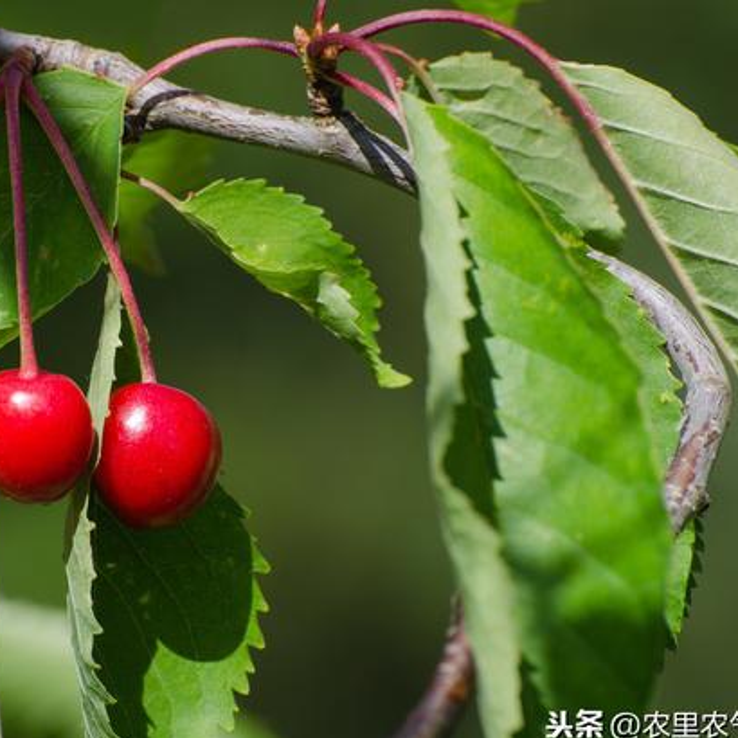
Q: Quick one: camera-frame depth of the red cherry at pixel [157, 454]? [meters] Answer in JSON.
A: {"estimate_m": 0.288}
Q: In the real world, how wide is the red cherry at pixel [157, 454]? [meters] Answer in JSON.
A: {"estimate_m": 0.018}
